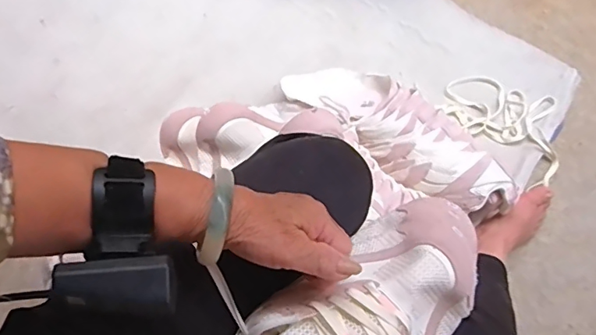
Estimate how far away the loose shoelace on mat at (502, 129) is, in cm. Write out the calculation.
Edge pixels: (450, 82), (556, 172)
True span: about 26.2 cm
Span in pixels = sqrt((556 - 450)^2 + (172 - 82)^2) = 139 px
Focal length: about 490 px
Depth = focal length * true span / span in pixels = 490 * 26.2 / 139 = 92.4 cm
